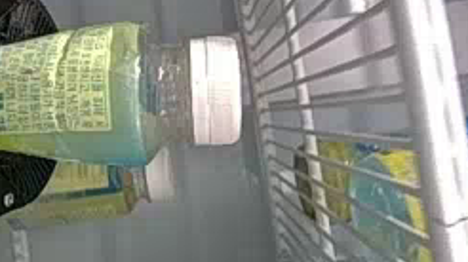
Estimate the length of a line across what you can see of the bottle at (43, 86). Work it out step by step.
Actual span ≈ 4.2 cm
Edge pixels: (43, 37), (43, 156)
Span in pixels = 156 - 37 = 119 px
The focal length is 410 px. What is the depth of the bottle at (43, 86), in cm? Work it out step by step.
Depth = focal length · actual span / span in pixels = 410 · 4.2 / 119 = 14.5 cm
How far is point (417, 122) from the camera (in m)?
0.128
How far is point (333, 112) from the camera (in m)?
0.478
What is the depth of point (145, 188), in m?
0.306
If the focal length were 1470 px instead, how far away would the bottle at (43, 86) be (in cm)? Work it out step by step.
Depth = focal length · actual span / span in pixels = 1470 · 4.2 / 119 = 51.9 cm
